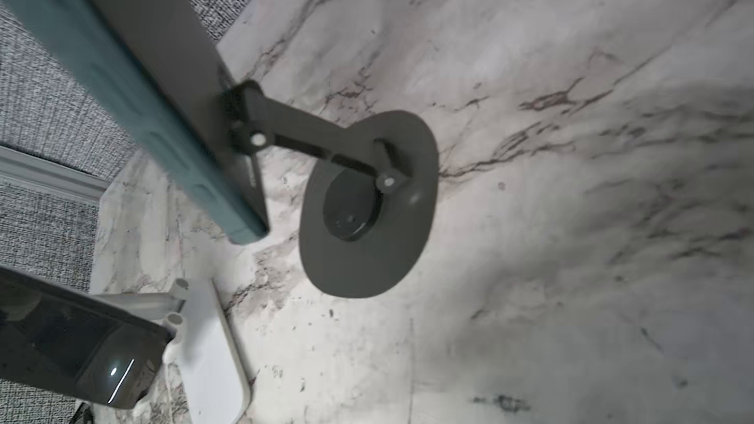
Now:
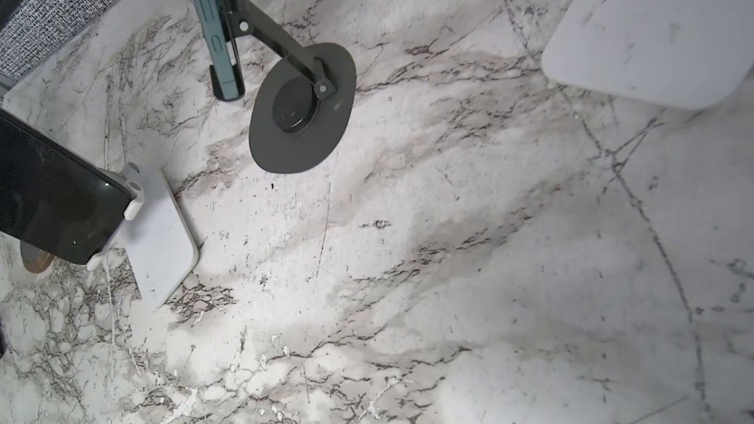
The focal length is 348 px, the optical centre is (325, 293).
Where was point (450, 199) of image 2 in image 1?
[662, 381]
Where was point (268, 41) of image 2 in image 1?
[300, 146]
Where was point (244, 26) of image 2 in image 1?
[259, 139]
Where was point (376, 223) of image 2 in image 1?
[501, 401]
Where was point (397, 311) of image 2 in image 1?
out of view
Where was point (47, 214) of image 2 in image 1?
[85, 367]
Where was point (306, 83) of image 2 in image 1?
[363, 178]
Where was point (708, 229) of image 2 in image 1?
out of view
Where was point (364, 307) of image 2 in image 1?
out of view
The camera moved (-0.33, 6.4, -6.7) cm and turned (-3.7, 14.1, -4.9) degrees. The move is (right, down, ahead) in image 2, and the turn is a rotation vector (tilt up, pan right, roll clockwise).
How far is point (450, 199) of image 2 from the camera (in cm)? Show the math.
In image 1: (662, 381)
Lens distortion: small
Without the rotation = (662, 381) rotated by (3.7, -14.1, 4.9) degrees = (517, 365)
Disparity in y = 365 − 199 = 166 px
Pixels from centre = 365 − 293 = 72 px
Depth = (focal length × move down − pixels from centre × move ahead) / disparity = (348 × 6.4 − 72 × (-6.7)) / 166 = (2227.2 − (-482.4)) / 166 = 2709.6 / 166 = 16.3 cm
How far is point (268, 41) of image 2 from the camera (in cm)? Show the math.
In image 1: (300, 146)
Lens distortion: small, but non-square pixels can throw off triangulation
Estimated depth ≈ 17.3 cm
